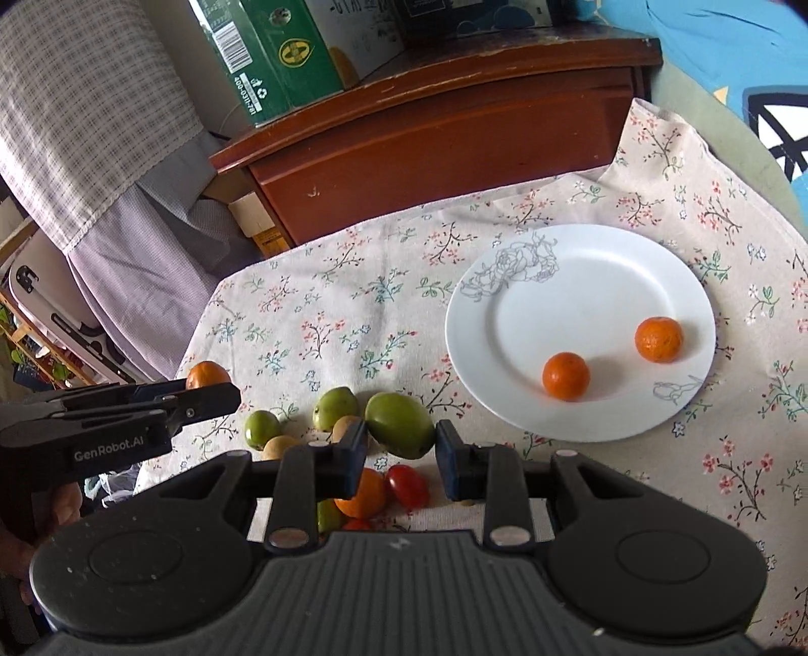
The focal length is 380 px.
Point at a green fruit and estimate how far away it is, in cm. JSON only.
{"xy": [399, 422], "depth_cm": 14.1}
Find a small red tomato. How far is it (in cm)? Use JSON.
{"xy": [408, 486], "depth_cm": 21.1}
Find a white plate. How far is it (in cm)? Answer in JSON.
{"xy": [554, 290], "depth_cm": 28.2}
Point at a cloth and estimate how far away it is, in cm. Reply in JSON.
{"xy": [349, 308], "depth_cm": 35.6}
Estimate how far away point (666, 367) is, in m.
0.201
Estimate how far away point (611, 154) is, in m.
0.325
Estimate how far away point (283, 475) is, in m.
0.079
